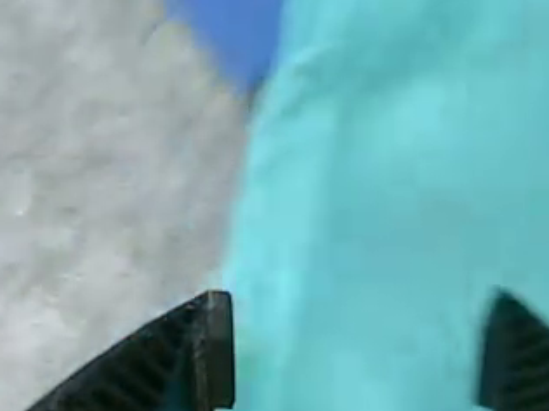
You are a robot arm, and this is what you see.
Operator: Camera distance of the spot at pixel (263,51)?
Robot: 14.6 cm
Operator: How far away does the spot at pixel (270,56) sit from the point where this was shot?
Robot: 14.6 cm
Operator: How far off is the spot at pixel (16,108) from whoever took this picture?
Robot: 16.1 cm
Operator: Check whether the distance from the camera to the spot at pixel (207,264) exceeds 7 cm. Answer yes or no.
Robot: Yes
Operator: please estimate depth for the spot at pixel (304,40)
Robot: 14.4 cm
